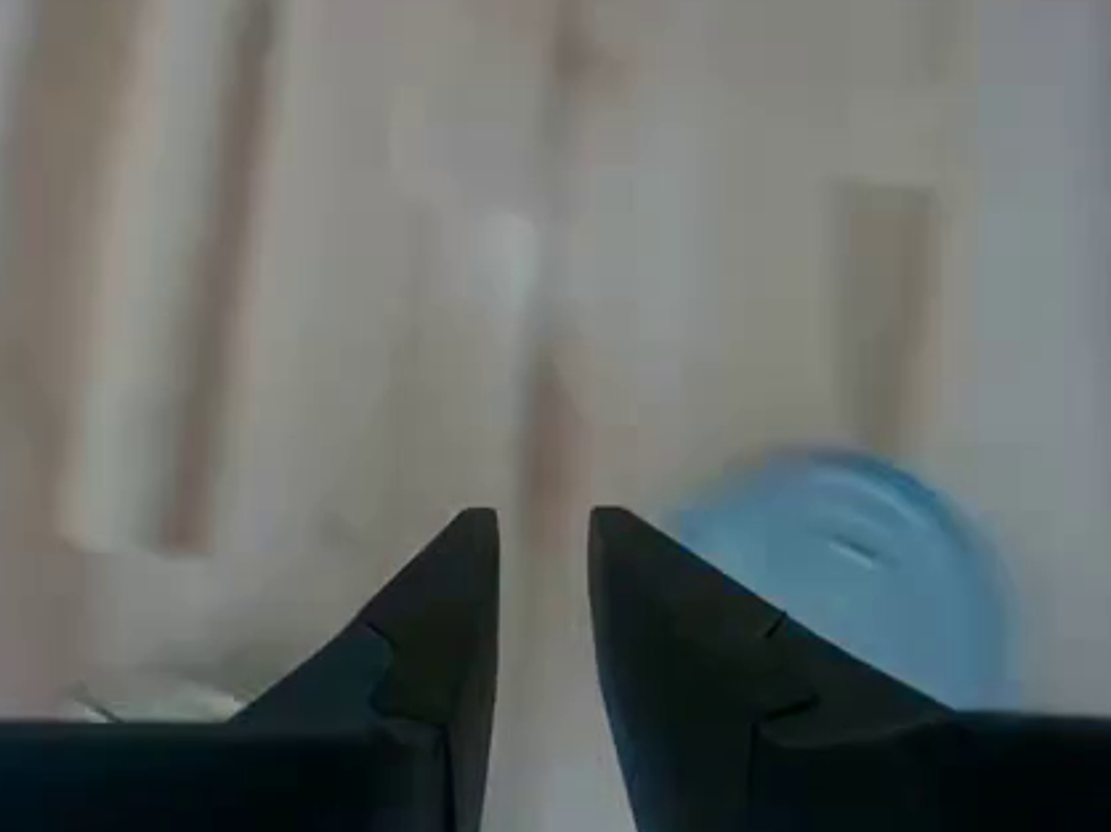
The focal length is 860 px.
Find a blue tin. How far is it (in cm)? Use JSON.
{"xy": [841, 567], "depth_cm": 25.1}
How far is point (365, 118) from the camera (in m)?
0.272
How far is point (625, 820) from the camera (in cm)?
24.1
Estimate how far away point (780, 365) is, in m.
0.260
